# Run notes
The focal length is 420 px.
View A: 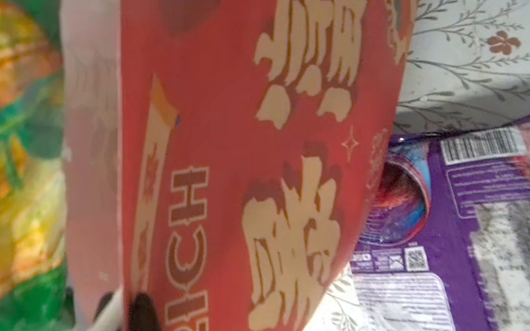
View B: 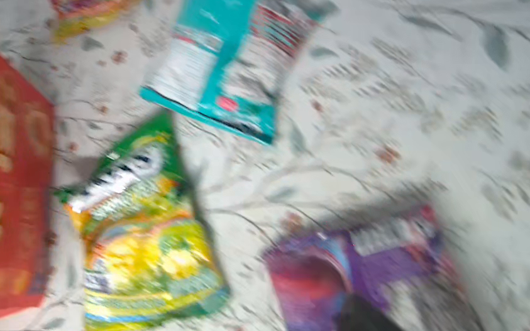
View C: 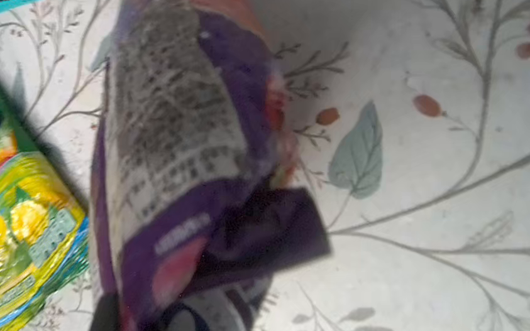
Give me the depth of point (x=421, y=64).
16 centimeters
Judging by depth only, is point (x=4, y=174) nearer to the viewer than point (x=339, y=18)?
No
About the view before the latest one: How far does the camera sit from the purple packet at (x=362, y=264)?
34 centimeters
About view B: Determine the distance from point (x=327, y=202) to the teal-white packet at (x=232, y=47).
15 centimeters
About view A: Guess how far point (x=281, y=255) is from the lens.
15 centimeters
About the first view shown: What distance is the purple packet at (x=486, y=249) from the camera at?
28 centimeters
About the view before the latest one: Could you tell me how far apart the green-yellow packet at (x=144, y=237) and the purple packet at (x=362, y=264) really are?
17 centimeters
